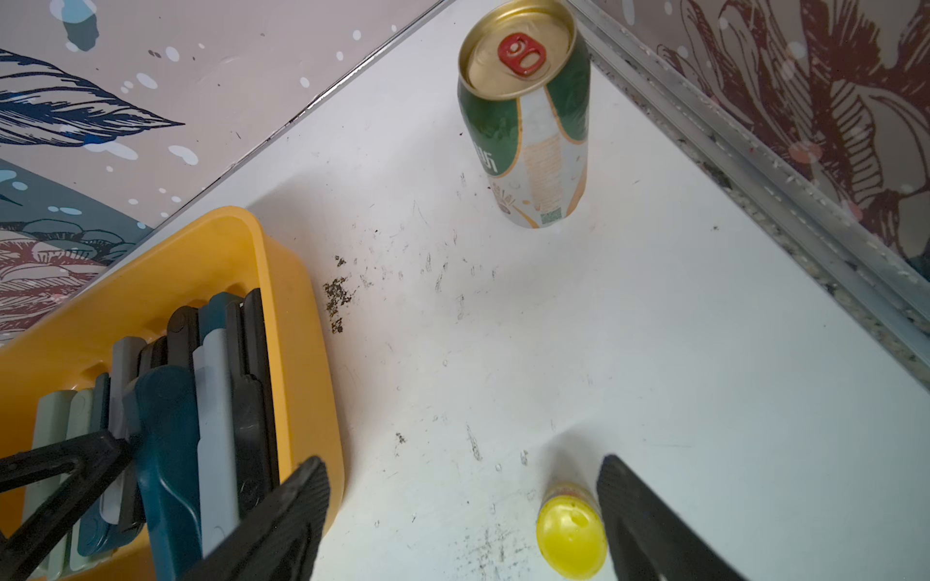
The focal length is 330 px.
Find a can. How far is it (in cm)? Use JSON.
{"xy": [524, 65], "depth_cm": 14.5}
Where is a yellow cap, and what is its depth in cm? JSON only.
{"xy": [569, 527], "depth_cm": 16.0}
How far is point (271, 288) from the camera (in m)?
0.213
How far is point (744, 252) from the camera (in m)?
0.199
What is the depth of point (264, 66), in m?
0.358
